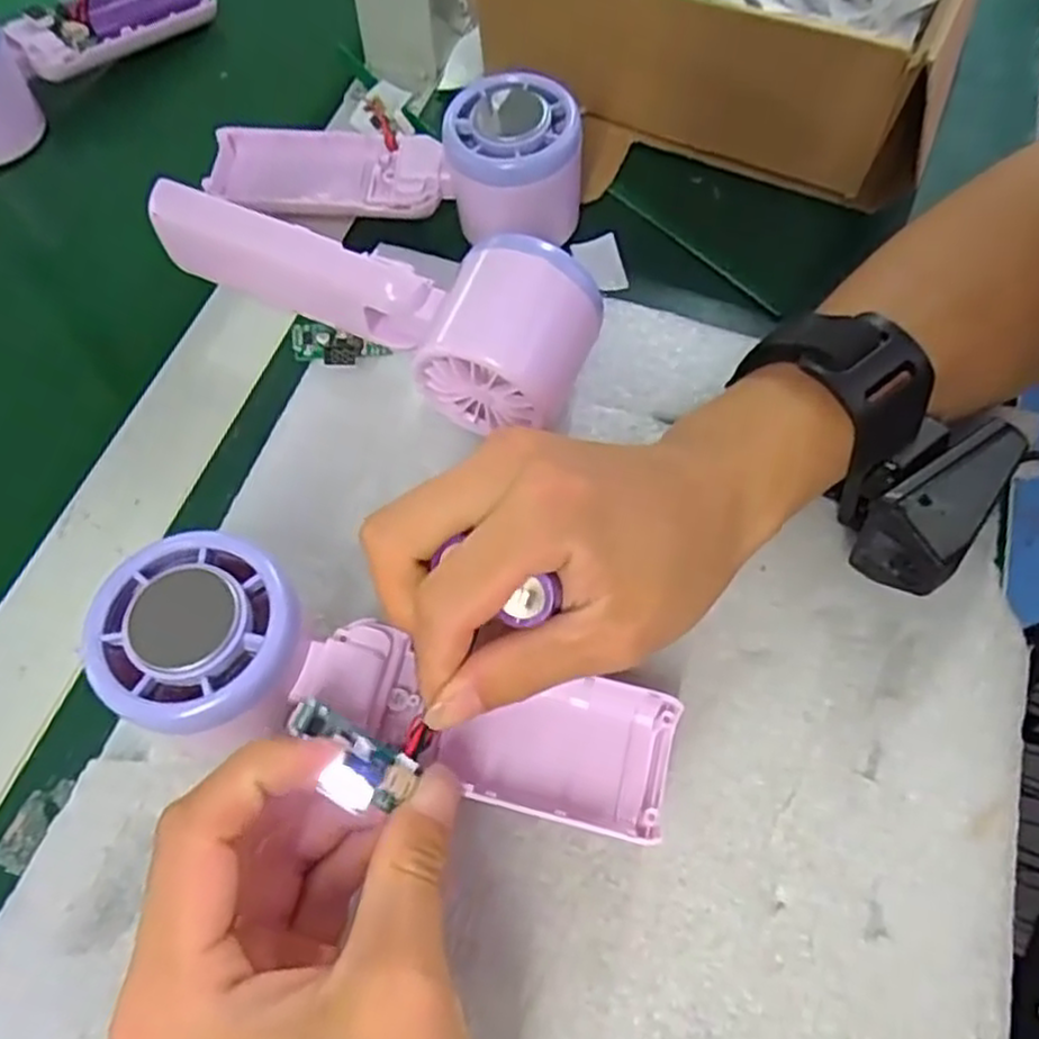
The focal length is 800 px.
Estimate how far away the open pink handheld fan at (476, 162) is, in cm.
34.8
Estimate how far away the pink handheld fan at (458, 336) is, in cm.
30.5
